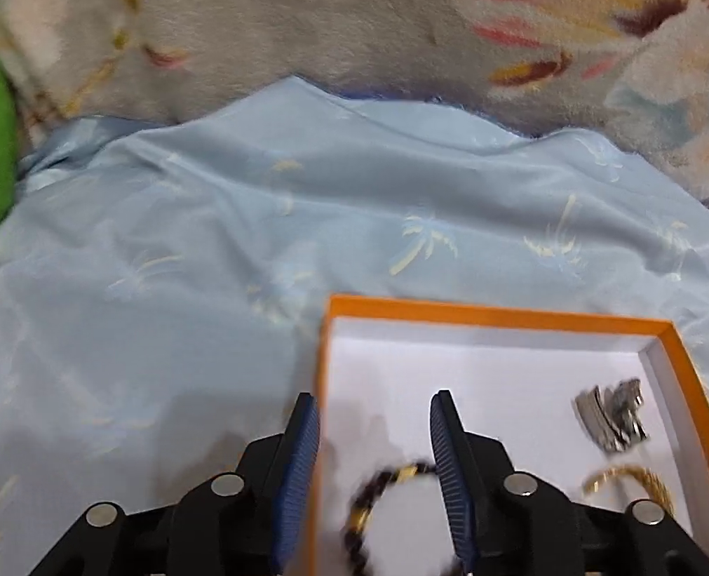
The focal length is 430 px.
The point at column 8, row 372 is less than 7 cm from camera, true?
No.
